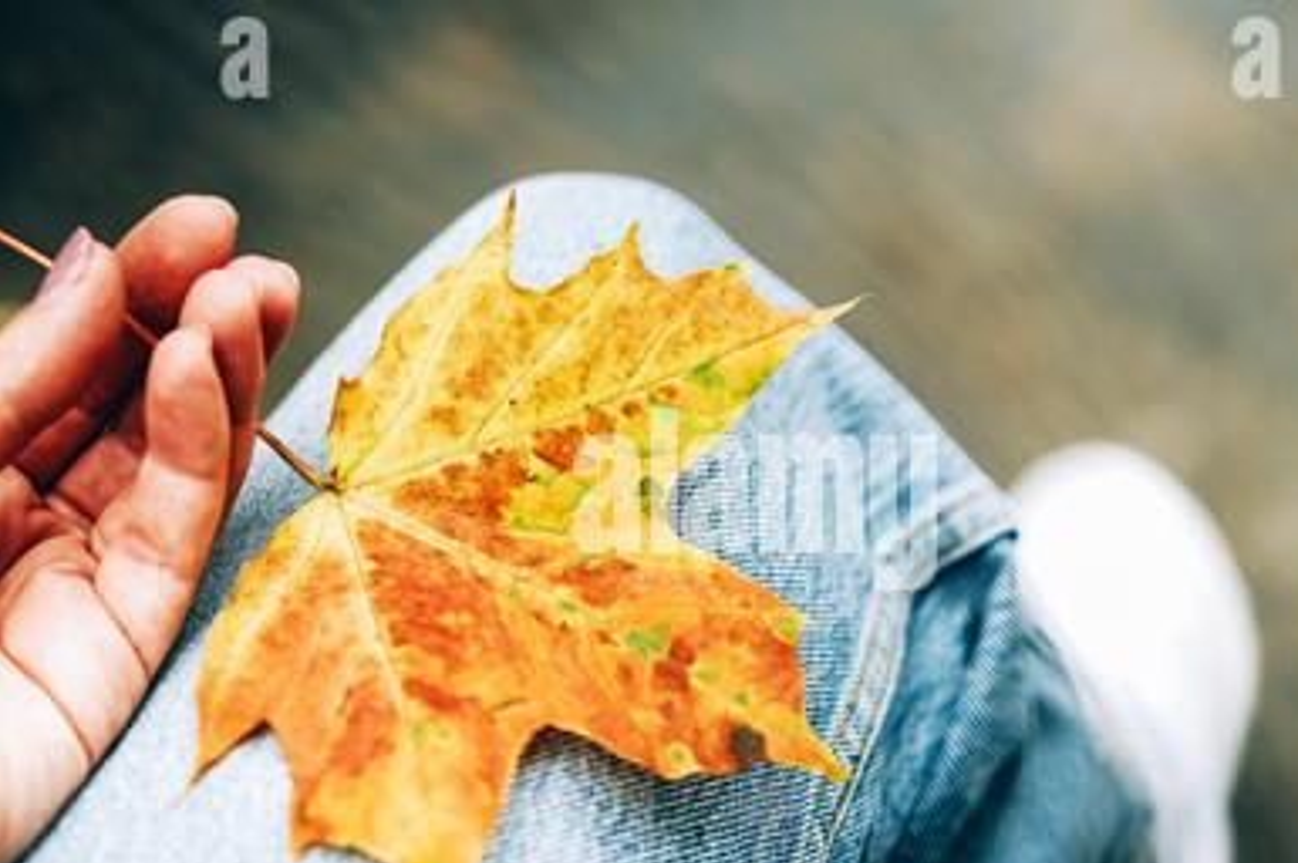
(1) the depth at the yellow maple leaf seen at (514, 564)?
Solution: 43.6 centimetres.
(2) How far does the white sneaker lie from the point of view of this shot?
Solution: 71.8 centimetres.
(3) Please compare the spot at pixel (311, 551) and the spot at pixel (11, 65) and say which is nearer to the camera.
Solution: The spot at pixel (311, 551).
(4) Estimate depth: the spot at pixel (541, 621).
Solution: 43.0 centimetres.
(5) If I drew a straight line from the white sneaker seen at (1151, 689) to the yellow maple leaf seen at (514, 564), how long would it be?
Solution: 33.7 centimetres.
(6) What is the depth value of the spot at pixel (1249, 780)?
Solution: 83.1 centimetres.
